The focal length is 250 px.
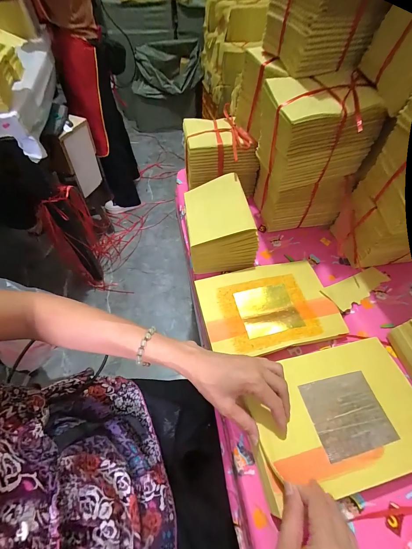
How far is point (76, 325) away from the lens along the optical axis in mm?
316

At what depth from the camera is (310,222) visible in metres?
0.570

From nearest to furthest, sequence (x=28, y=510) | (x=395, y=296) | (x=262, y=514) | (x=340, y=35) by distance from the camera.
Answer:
1. (x=28, y=510)
2. (x=262, y=514)
3. (x=340, y=35)
4. (x=395, y=296)

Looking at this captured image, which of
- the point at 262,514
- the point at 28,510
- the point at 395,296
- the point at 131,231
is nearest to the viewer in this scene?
the point at 28,510

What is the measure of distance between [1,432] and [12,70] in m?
1.092

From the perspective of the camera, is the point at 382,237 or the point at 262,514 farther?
the point at 382,237

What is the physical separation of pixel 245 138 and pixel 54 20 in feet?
3.858

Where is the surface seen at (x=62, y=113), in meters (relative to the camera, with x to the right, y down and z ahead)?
(-0.606, -0.676, 1.060)

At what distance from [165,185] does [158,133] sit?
2.338 feet

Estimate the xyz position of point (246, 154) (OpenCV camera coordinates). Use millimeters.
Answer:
(86, -257, 540)

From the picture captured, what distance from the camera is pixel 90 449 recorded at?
0.380 meters

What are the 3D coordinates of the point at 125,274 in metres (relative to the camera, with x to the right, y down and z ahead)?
(-0.449, 0.001, 1.401)

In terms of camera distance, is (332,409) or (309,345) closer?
(332,409)

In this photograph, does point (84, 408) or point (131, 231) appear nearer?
point (84, 408)

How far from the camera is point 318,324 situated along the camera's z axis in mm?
425

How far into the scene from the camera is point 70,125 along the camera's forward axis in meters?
1.077

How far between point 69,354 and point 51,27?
1.468 metres

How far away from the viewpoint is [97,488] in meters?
0.342

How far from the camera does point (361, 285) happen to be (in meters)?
0.499

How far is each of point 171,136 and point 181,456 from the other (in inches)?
83.69

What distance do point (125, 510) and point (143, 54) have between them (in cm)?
253.0

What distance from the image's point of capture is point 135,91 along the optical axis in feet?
6.731

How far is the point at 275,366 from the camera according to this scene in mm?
336
